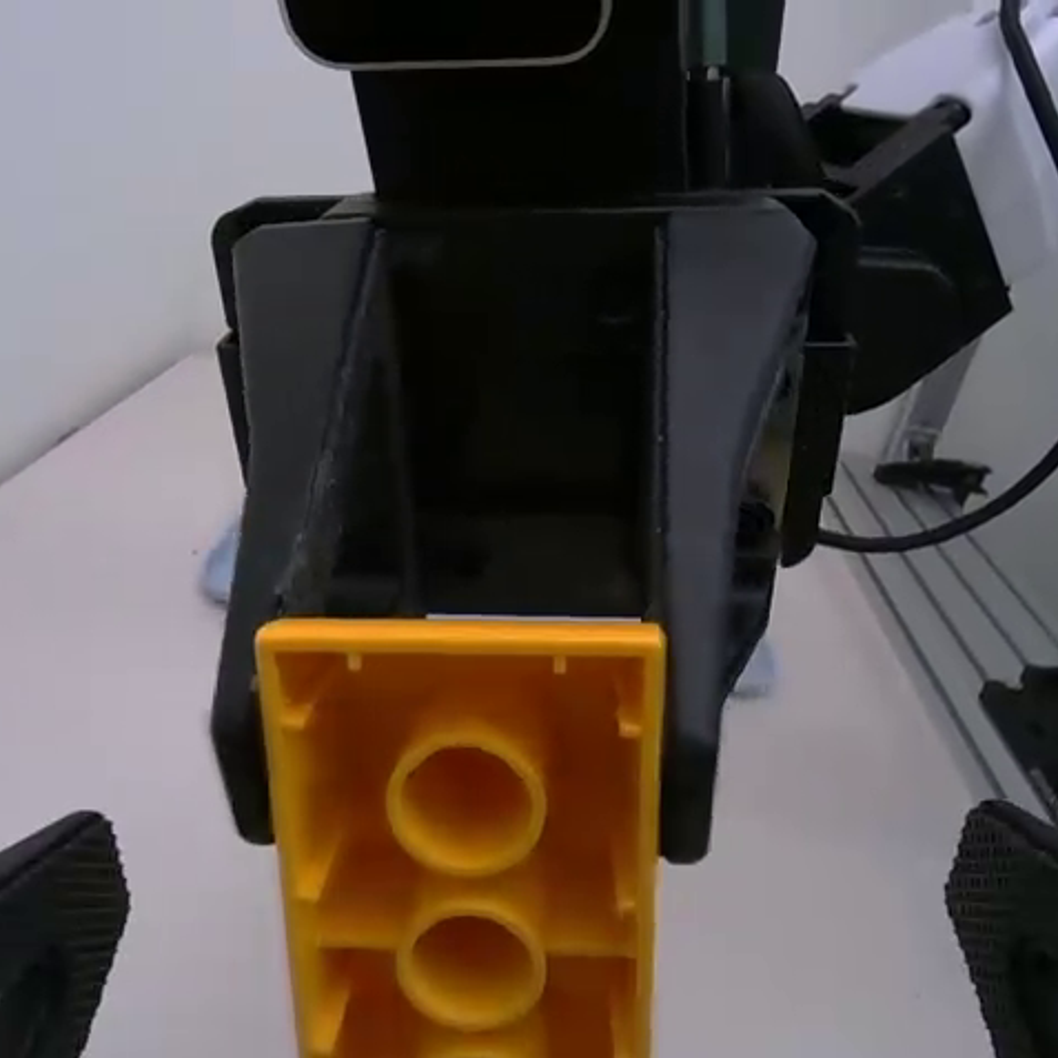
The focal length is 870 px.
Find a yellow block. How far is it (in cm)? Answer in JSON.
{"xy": [471, 637], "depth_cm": 6.4}
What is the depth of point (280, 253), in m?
0.112
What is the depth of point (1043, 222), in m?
0.228
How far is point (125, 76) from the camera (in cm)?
72.7
